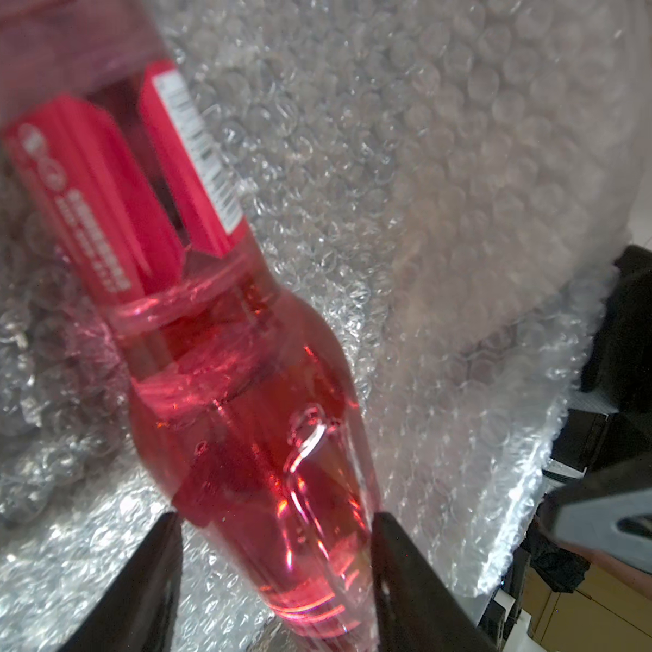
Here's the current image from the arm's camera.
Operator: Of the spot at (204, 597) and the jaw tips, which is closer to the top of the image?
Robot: The jaw tips.
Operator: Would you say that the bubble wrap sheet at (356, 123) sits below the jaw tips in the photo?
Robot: No.
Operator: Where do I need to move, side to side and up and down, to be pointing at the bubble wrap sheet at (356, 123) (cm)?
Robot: Right by 3.0 centimetres, up by 9.0 centimetres.
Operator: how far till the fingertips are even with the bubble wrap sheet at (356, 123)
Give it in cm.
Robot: 8.6 centimetres.
